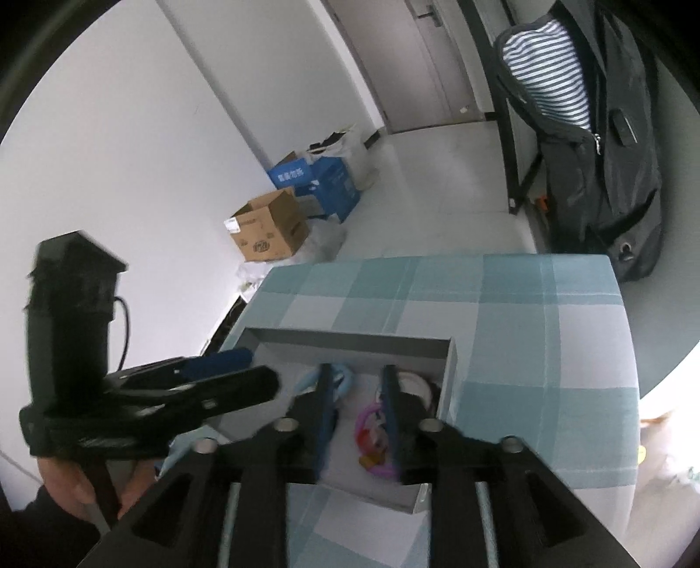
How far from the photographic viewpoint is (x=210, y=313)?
3.290ft

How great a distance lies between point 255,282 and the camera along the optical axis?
3.370 ft

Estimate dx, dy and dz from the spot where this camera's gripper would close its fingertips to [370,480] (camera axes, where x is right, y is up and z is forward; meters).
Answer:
(0.008, -0.088, 0.030)

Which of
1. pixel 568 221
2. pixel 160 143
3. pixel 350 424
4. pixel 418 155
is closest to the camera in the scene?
pixel 350 424

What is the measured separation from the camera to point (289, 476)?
2.59 inches

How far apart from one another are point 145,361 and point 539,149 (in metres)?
1.967

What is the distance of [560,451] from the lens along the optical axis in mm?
117

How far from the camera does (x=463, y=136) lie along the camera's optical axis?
5.018ft

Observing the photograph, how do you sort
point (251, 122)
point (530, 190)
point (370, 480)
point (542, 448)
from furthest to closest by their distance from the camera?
1. point (251, 122)
2. point (530, 190)
3. point (370, 480)
4. point (542, 448)

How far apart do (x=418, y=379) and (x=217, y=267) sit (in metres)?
1.058

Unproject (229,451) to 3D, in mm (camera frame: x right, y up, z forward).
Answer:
(-40, -47, 69)

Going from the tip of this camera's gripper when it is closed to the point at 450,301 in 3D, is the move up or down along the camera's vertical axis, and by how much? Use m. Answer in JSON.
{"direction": "up", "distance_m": 0.038}

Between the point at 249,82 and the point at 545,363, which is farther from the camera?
the point at 249,82

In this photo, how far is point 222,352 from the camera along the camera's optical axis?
18.3cm

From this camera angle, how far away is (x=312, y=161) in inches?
46.24

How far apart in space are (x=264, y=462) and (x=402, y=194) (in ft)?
4.449

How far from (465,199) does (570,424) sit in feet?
3.652

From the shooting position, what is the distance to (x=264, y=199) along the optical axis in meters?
1.030

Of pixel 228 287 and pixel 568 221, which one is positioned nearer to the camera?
pixel 568 221

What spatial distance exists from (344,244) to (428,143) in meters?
1.161

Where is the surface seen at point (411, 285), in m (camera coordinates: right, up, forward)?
(0.055, 0.018, 0.271)

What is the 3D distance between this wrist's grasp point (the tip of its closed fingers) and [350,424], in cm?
8.9

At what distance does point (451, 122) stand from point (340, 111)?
944 millimetres

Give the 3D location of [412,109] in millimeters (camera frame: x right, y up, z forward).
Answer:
(472, 1653, 1840)

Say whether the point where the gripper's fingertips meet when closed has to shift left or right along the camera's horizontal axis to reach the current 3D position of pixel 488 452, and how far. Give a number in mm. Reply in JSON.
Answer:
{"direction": "right", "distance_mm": 38}

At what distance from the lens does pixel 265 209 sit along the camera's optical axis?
85.9cm
